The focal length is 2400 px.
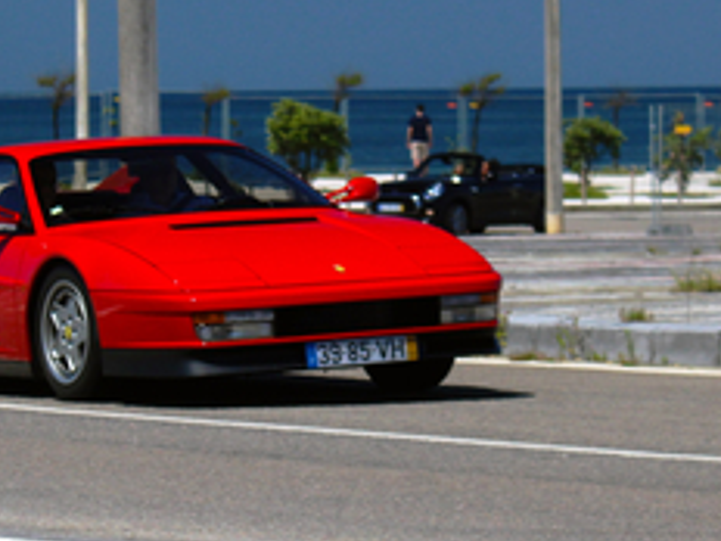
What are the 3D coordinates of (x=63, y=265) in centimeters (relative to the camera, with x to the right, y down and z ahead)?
(-155, -2, 1249)

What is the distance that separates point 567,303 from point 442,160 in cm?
1750

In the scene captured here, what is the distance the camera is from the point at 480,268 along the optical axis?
12554mm

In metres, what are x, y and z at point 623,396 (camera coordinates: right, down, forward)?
(1.39, 0.67, 12.78)

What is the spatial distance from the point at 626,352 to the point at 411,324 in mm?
3082

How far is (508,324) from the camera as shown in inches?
625

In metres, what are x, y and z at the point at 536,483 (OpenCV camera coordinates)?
(0.68, 0.83, 9.41)

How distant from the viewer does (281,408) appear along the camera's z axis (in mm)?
12252

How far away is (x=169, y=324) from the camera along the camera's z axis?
39.0 feet

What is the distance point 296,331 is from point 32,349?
1.61 metres

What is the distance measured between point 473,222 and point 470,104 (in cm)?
1717

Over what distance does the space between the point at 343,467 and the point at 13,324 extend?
3407 millimetres

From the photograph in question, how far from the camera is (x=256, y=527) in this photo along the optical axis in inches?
332

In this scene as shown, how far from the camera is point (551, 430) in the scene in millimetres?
11164

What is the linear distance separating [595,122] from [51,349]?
48271 mm

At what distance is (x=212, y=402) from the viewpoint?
41.3 ft

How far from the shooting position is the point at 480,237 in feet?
105

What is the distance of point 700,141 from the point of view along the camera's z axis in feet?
185
